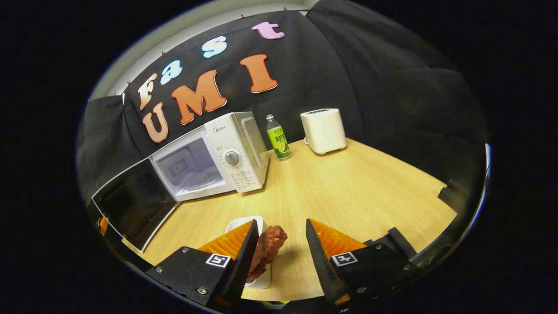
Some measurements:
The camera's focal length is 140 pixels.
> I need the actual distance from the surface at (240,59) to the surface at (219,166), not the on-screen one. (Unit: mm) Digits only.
728
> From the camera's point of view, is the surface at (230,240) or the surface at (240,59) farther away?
surface at (240,59)
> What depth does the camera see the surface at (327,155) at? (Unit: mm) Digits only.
479
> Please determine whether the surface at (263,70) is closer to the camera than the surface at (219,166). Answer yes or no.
no
